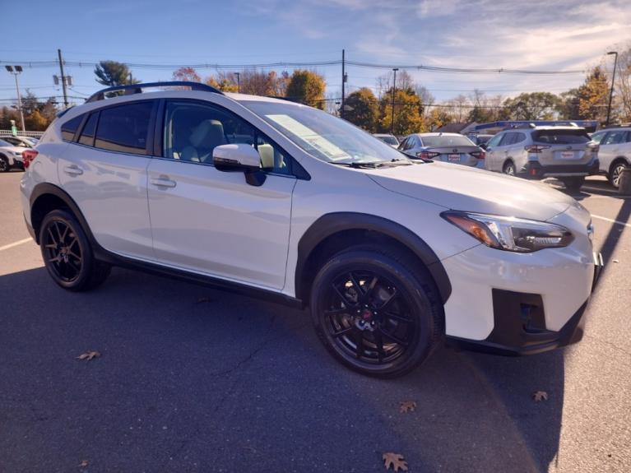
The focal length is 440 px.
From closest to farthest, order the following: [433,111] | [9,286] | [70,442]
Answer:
[70,442]
[9,286]
[433,111]

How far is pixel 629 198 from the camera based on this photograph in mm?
10250

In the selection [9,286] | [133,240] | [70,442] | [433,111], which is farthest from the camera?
[433,111]

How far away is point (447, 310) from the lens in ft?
7.93

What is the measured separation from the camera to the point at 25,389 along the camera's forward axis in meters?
2.65

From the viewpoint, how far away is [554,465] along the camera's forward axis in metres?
2.06

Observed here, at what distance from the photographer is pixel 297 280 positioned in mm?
2875

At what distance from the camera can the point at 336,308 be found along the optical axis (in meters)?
2.85

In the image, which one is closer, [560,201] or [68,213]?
[560,201]

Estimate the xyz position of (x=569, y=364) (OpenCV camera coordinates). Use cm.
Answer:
(173, 87, 297)

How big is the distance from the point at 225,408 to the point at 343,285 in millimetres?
1001

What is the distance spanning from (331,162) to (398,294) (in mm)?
972

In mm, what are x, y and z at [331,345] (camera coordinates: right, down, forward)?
(108, 713, 2867)

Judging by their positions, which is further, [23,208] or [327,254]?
[23,208]

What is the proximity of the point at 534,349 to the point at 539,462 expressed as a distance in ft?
1.80

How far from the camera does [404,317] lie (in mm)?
2605

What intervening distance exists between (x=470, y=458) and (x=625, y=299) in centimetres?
287

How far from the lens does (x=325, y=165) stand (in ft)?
9.18

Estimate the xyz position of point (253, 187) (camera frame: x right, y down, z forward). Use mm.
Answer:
(-414, -331, 2930)

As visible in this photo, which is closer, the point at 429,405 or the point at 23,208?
the point at 429,405

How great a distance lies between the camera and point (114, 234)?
371 centimetres

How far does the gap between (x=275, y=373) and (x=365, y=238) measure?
1.06 metres

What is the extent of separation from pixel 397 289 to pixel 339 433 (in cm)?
85
